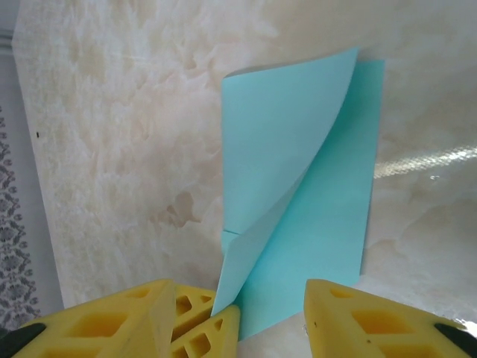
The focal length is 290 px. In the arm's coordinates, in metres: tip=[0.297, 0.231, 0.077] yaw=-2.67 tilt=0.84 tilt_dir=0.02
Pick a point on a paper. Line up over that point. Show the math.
Paper: pixel (294, 230)
Spot straight below the gripper: (341, 243)
Gap right in the image ≈ -0.026 m
Gap up in the image ≈ 0.001 m
Image right, in the arm's axes = (cos(yaw), sin(yaw)) = (cos(-2.67), sin(-2.67)) = (-0.891, -0.454)
Image up, in the arm's axes = (-sin(yaw), cos(yaw)) = (0.454, -0.891)
Move = gap right · image right + gap up · image up = -0.026 · (-0.891, -0.454) + 0.001 · (0.454, -0.891) = (0.024, 0.011) m
New position = tip + move = (0.297, 0.231) + (0.024, 0.011) = (0.321, 0.242) m
Length of the move = √(0.024² + 0.011²) = 0.026 m
Lined up before the move (within 0.02 m)? 0.026 ≥ 0.02, so no
